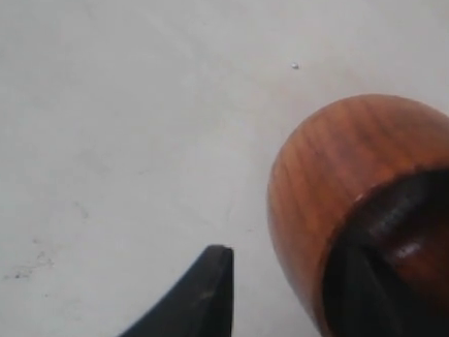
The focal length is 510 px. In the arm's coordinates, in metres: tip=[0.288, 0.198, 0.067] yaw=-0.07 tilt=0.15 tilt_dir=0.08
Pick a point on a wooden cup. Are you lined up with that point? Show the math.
Wooden cup: pixel (379, 157)
Where the gripper would land: (281, 241)
Error right in the image ≈ 0.024 m
Error up in the image ≈ 0.025 m
Image right, in the arm's axes = (cos(yaw), sin(yaw)) = (cos(-0.07), sin(-0.07)) = (0.998, -0.070)
Image up, in the arm's axes = (-sin(yaw), cos(yaw)) = (0.070, 0.998)
Move = error right * image right + error up * image up = 0.024 * (0.998, -0.070) + 0.025 * (0.070, 0.998) = (0.026, 0.023) m
Target = tip + move = (0.288, 0.198) + (0.026, 0.023) = (0.314, 0.221) m
Distance to move = sqrt(0.026^2 + 0.023^2) = 0.035 m
Lined up (within 0.02 m)? 0.035 >= 0.02, so no
